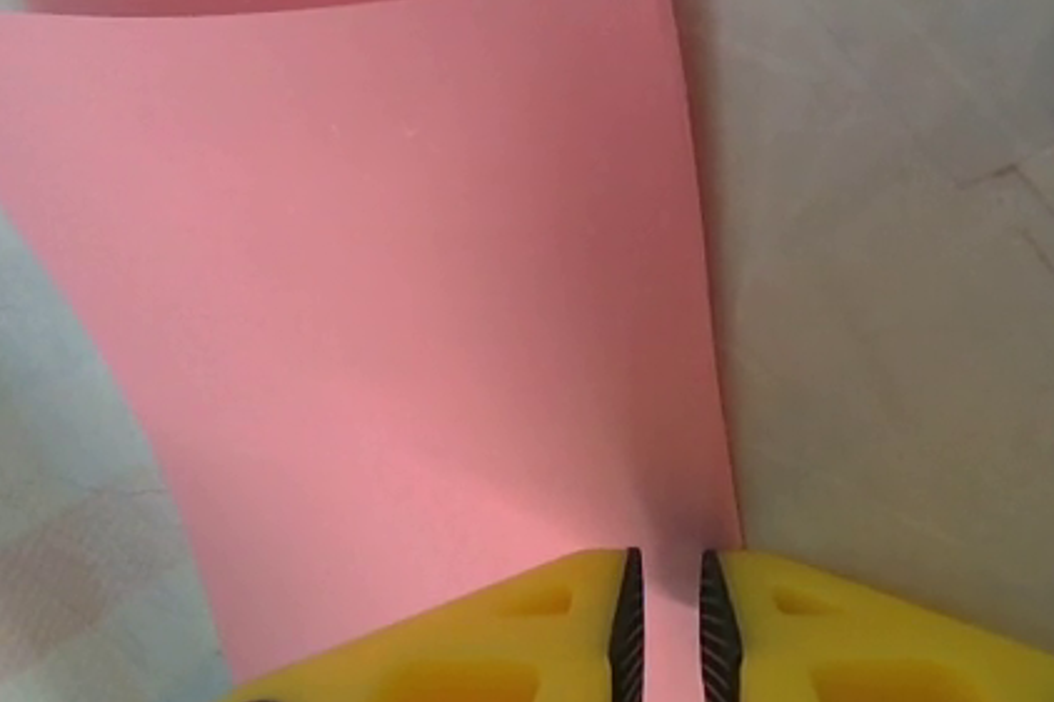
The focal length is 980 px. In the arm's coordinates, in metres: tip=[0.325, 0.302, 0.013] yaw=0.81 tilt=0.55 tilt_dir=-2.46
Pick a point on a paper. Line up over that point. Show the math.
Paper: at (368, 238)
Spot straight below the gripper: (684, 588)
Gap right in the image ~ -0.035 m
Gap up in the image ~ 0.030 m
Image right, in the arm's axes = (cos(yaw), sin(yaw)) = (cos(0.81), sin(0.81)) = (0.689, 0.724)
Image up, in the arm's axes = (-sin(yaw), cos(yaw)) = (-0.724, 0.689)
Move = gap right * image right + gap up * image up = -0.035 * (0.689, 0.724) + 0.030 * (-0.724, 0.689) = (-0.046, -0.005) m
Goal = tip + move = (0.325, 0.302) + (-0.046, -0.005) = (0.279, 0.297) m
Distance to move = sqrt((-0.046)**2 + (-0.005)**2) = 0.046 m
Lined up before moving (within 0.02 m)? 0.046 >= 0.02, so no
